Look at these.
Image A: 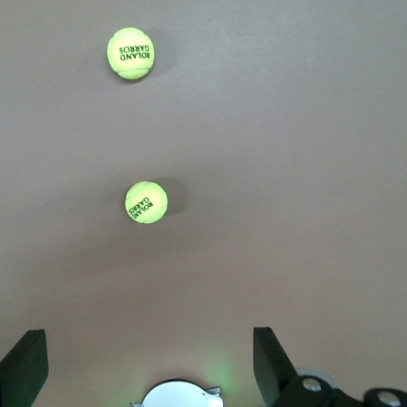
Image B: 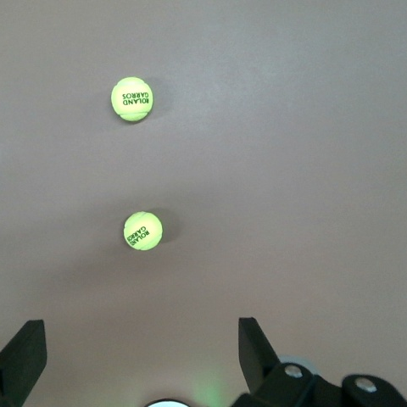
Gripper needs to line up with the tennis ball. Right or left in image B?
Left
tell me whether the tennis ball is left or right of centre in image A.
Left
